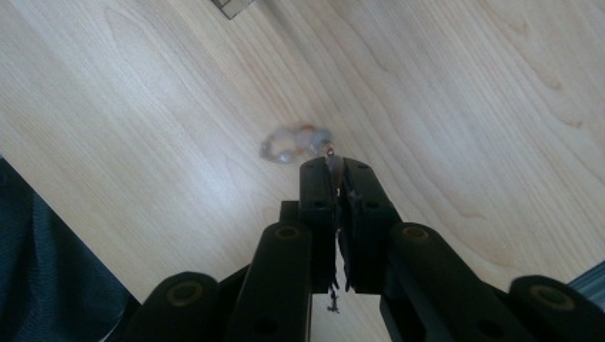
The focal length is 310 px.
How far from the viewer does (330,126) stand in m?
0.224

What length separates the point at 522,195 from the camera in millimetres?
239

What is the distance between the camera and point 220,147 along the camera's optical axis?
0.223 meters

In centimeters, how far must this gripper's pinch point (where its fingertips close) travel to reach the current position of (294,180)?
11.8

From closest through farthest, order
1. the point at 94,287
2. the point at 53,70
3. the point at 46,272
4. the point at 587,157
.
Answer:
the point at 53,70, the point at 587,157, the point at 46,272, the point at 94,287

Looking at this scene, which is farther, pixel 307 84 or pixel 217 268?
pixel 217 268

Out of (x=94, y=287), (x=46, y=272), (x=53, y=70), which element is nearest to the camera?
(x=53, y=70)

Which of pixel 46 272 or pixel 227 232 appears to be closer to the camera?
pixel 227 232

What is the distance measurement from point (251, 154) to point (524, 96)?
7.99 inches

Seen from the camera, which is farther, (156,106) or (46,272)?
(46,272)

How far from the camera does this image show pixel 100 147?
0.220m

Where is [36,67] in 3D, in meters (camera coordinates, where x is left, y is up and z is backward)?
(0.181, 0.070, -0.209)

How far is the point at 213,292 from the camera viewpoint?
0.059 metres

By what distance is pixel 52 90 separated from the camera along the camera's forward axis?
212mm

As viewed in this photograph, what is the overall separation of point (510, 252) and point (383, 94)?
16.5cm

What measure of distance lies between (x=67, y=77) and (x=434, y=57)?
0.255 metres

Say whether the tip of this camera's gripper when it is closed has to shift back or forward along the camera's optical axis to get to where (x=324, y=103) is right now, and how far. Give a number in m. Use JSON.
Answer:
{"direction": "forward", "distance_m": 0.108}

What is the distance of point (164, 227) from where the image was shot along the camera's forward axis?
0.758 feet

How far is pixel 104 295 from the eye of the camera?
31.6cm

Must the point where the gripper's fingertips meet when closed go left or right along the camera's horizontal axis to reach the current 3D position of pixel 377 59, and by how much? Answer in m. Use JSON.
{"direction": "right", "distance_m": 0.044}

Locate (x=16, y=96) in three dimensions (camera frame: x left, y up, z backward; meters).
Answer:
(0.196, 0.051, -0.212)

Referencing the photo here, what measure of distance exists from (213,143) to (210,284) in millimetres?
173

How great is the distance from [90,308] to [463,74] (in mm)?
400

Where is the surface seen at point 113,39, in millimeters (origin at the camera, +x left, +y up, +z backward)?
(127, 89, -208)

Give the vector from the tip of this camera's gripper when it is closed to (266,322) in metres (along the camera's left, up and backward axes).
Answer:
(0.015, -0.019, 0.061)

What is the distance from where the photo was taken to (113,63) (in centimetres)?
21.1

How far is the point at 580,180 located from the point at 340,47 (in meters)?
0.211
